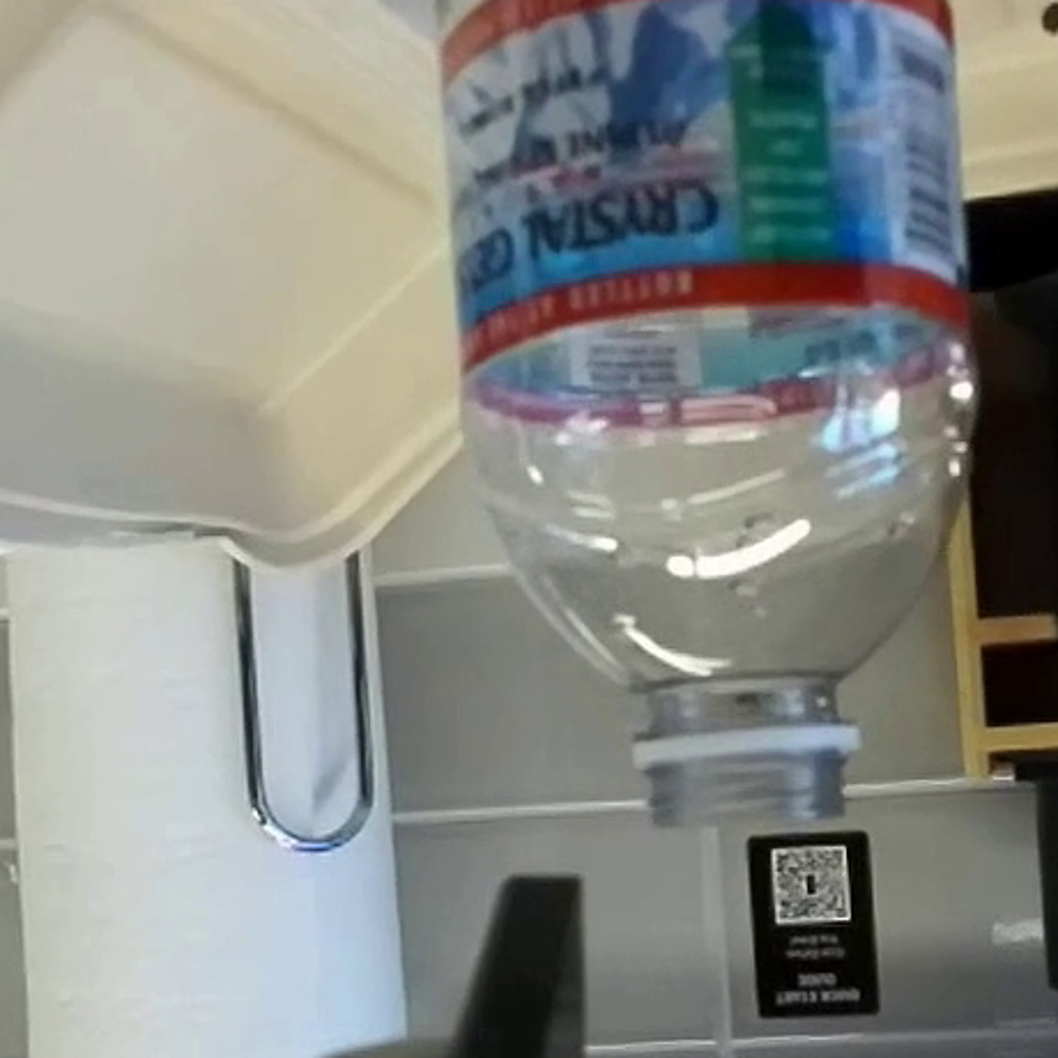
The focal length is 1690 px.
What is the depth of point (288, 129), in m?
0.42
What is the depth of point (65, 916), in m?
0.56
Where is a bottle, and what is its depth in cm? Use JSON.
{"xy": [704, 162], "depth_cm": 18.3}
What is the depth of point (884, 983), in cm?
68.0
